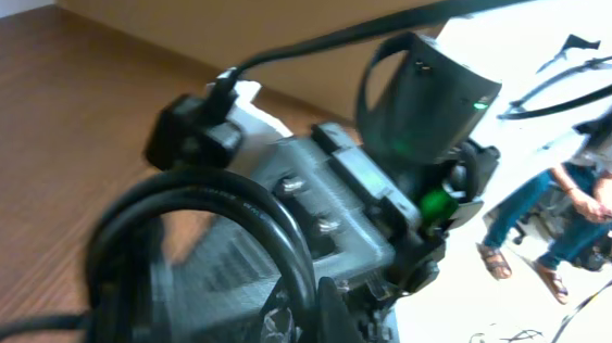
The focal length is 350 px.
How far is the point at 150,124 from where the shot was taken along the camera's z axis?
0.63 m

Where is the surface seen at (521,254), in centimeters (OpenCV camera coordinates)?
(140.5, 54.2, 226.0)

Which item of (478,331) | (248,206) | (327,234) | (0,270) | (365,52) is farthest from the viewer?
(478,331)

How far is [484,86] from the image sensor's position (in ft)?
0.58

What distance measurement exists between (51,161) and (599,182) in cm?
237.4

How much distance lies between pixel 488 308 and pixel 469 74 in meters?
1.94

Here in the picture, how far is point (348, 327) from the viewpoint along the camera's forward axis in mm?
66

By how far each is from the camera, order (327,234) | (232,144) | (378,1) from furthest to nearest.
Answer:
(378,1) > (232,144) > (327,234)

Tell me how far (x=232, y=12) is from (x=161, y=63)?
0.20 meters

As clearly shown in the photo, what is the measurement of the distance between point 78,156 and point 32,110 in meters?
0.13

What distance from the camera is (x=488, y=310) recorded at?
173.6cm

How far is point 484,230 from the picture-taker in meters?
2.20

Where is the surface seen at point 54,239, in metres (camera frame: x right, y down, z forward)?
(-0.284, 0.077, 0.401)

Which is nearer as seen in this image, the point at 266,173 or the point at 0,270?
the point at 266,173

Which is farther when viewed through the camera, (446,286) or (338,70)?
(446,286)

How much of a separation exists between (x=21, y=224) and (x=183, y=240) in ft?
0.58

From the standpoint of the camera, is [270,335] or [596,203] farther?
[596,203]

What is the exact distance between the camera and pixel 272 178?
148 millimetres

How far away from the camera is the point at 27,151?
18.99 inches

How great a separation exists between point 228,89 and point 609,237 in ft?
9.55

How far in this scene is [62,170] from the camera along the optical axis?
1.570ft

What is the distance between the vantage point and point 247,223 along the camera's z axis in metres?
0.09

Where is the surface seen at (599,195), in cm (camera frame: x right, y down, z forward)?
(151.1, 12.6, 177.0)
